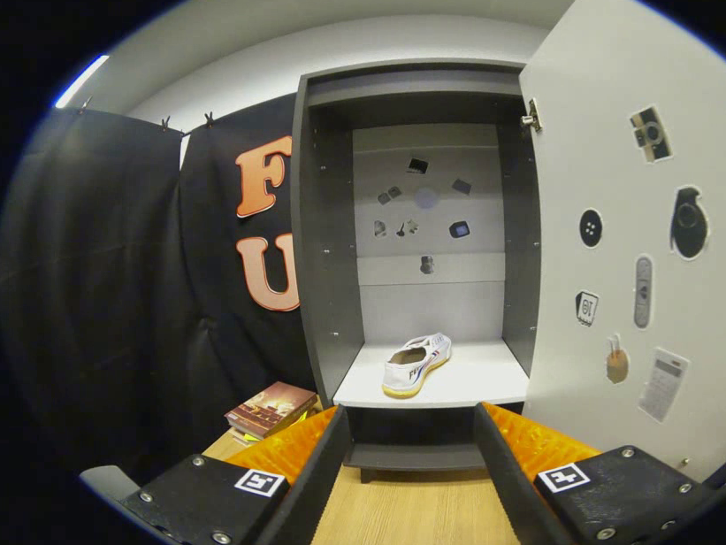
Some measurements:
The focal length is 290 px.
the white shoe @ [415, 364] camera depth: 487 millimeters
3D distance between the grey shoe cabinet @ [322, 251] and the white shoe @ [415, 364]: 284 millimeters
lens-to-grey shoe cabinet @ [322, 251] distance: 519 millimeters
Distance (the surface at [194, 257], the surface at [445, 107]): 1210 millimeters
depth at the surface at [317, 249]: 501 millimeters
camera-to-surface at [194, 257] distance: 1184 millimeters
